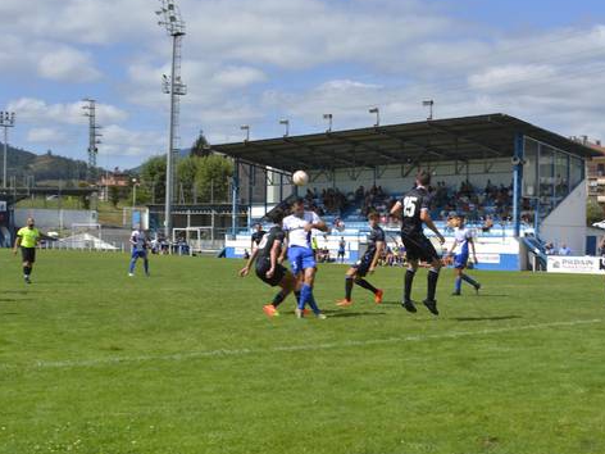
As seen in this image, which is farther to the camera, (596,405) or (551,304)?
(551,304)

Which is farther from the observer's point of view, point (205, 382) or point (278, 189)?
point (278, 189)

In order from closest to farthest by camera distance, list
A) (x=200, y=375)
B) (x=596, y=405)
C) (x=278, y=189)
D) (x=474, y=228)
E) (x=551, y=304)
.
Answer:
(x=596, y=405) < (x=200, y=375) < (x=551, y=304) < (x=474, y=228) < (x=278, y=189)

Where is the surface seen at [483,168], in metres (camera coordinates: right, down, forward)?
(13.37, -4.30, 57.69)

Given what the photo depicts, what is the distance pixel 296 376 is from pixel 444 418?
2.06 m

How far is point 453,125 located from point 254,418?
45990 mm

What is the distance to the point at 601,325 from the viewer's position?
39.1 ft

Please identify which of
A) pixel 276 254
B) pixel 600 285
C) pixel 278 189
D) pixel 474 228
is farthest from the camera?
pixel 278 189

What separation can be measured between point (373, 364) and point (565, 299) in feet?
38.4

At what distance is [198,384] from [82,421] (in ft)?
5.17

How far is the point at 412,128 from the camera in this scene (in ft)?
174

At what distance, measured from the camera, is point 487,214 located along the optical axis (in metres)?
52.7

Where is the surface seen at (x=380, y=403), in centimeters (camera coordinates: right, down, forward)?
(65, 148, 661)

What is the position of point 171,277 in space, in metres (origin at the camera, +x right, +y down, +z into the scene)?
(-4.61, 1.78, 28.04)

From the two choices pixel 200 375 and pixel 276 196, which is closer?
pixel 200 375

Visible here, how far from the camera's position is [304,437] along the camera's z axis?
555 centimetres

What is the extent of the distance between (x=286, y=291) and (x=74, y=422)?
6955mm

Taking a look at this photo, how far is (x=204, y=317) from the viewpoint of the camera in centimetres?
1315

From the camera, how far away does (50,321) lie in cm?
1268

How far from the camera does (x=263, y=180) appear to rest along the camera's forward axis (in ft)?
259

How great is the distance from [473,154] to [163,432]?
53947 mm

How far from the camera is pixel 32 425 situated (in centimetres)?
592

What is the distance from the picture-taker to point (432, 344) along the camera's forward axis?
9.77 metres
